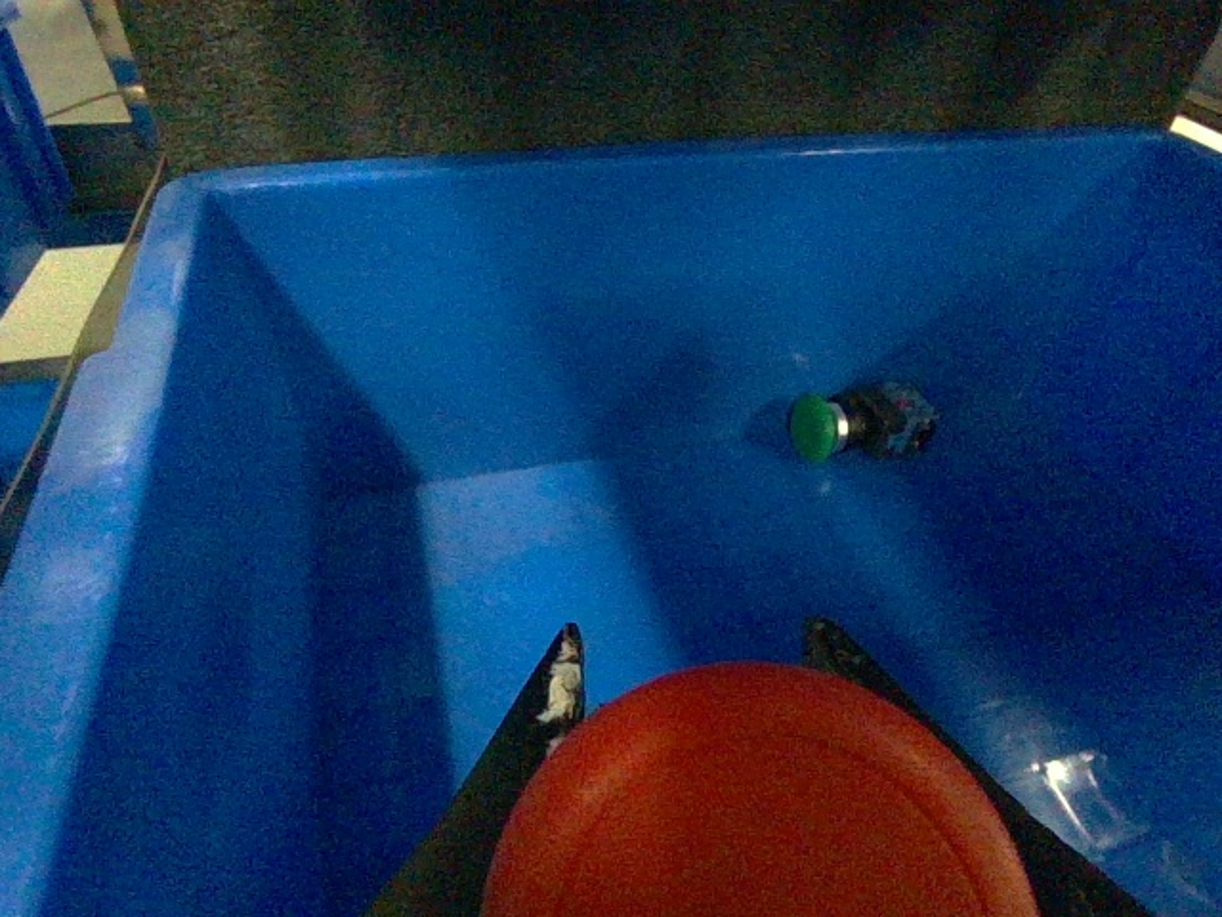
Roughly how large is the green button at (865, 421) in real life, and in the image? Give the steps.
Real size ≈ 8.1 cm
Edge pixels: (789, 426), (935, 418)
Size in the image = √((935 - 789)² + (426 - 418)²) = 146 px
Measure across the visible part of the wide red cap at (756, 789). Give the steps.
Real size ≈ 3.9 cm
Edge pixels: (526, 789), (982, 789)
Size in the image = 982 - 526 = 456 px
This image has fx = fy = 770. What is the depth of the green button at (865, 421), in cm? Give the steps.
Distance from the camera = focal length · real size / size in the image = 770 · 8.1 / 146 = 42.7 cm
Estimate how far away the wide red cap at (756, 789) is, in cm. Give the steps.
Distance from the camera = focal length · real size / size in the image = 770 · 3.9 / 456 = 6.6 cm
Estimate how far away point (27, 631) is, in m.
0.14
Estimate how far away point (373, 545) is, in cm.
37.0
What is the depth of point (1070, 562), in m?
0.40
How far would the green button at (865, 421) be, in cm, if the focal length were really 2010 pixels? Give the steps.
Distance from the camera = focal length · real size / size in the image = 2010 · 8.1 / 146 = 111.5 cm
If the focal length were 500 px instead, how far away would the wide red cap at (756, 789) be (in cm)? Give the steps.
Distance from the camera = focal length · real size / size in the image = 500 · 3.9 / 456 = 4.3 cm
